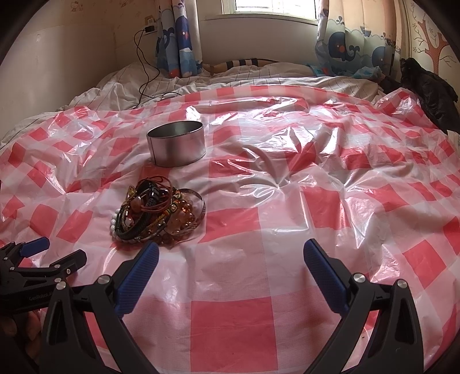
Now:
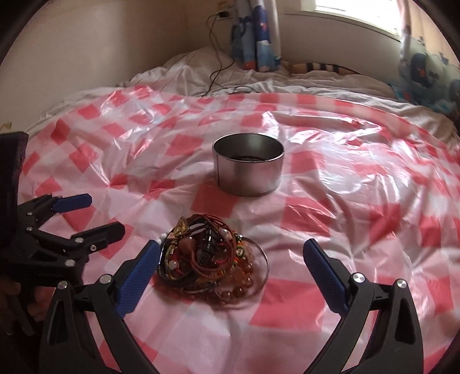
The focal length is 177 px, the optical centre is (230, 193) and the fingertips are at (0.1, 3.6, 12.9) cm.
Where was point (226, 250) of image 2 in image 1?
[167, 197]
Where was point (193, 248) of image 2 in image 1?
[142, 204]
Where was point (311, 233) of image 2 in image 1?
[235, 175]
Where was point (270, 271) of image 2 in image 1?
[207, 206]
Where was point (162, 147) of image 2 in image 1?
[105, 151]
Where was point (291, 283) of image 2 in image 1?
[226, 211]
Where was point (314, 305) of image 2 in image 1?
[248, 220]
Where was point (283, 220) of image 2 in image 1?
[210, 172]
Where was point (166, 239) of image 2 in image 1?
[121, 207]
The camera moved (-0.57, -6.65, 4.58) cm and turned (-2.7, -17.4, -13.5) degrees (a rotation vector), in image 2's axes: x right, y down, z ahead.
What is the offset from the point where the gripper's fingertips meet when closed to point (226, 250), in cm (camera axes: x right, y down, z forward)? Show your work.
In image 1: (167, 197)
Lens distortion: small
Without the rotation = (167, 197) rotated by (2.7, 17.4, 13.5) degrees = (224, 181)
Shift in y = 181 - 250 = -69 px
Pixels from centre = 181 - 193 = -12 px
Depth = (focal length * move down - pixels from centre * move ahead) / shift = (177 * (-6.65) - (-12) * 4.58) / (-69) = (-1177.05 - (-54.96)) / (-69) = -1122.09 / (-69) = 16.3 cm
Right of the camera: about -0.4 cm
Down from the camera: about 5.4 cm
Offset = (right, down, depth) - fingertips = (-0.4, 5.4, 16.3) - (0.1, 3.6, 12.9) = (-0.5, 1.8, 3.4) cm
If I closed now, would that point be between the fingertips? no
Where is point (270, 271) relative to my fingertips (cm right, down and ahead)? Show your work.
In image 1: (207, 206)
Lens distortion: too large to triangulate
Depth by eye: about 15.3 cm
Right of the camera: about 3.8 cm
Down from the camera: about 7.4 cm
Offset = (right, down, depth) - fingertips = (3.8, 7.4, 15.3) - (0.1, 3.6, 12.9) = (3.7, 3.8, 2.4) cm
If I closed now, would that point be between the fingertips? no
